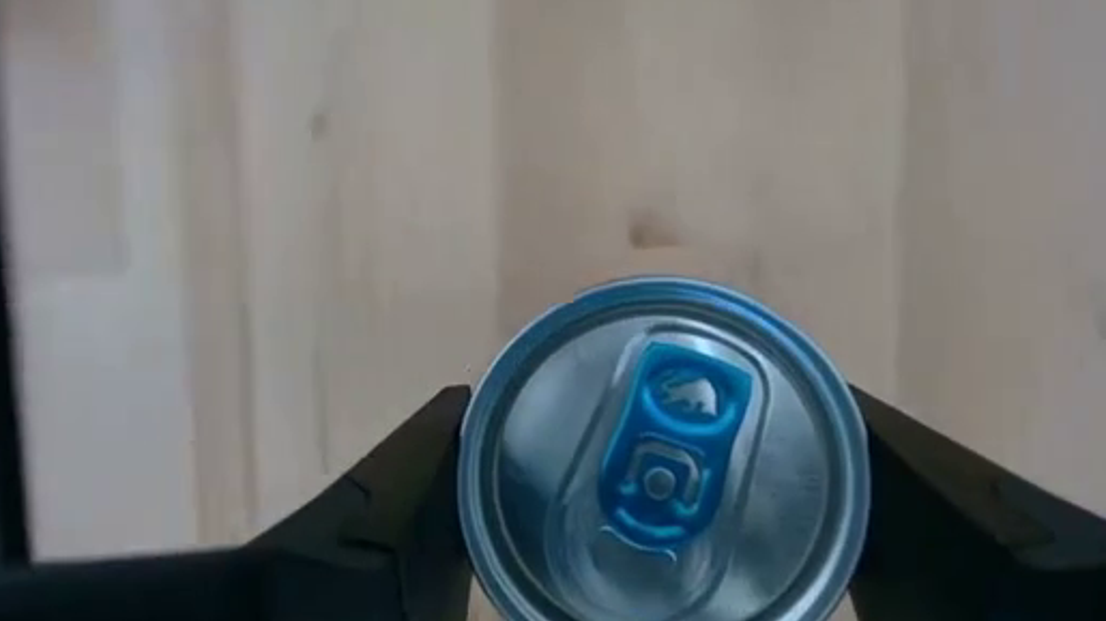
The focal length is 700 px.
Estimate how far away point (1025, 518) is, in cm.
6.6
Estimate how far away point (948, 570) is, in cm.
7.4
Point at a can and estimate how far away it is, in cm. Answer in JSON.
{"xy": [666, 458], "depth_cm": 9.4}
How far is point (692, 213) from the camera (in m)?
0.249
